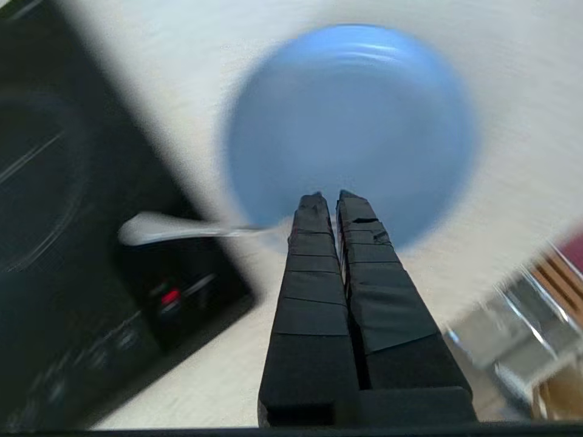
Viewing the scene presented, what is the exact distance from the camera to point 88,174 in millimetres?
383

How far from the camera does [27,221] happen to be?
382 mm

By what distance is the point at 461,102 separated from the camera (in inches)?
12.45

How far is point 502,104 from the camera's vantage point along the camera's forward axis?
1.062 ft

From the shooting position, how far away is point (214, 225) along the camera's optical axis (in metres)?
0.349

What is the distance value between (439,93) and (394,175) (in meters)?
0.077

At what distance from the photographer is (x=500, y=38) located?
1.106ft

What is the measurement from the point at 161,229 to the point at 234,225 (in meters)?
0.066

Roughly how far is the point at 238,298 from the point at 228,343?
0.038 metres

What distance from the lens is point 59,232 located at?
1.225ft

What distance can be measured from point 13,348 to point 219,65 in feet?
1.056

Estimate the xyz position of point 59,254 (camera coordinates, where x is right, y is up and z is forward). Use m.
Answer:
(-0.215, -0.034, 0.368)

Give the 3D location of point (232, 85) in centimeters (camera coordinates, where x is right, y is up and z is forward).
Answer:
(-5.7, 12.7, 38.0)

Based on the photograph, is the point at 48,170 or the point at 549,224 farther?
the point at 48,170

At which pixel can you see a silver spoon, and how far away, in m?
(176,229), 0.350 m

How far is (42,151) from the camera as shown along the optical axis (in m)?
0.398

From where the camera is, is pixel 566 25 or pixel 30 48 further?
pixel 30 48
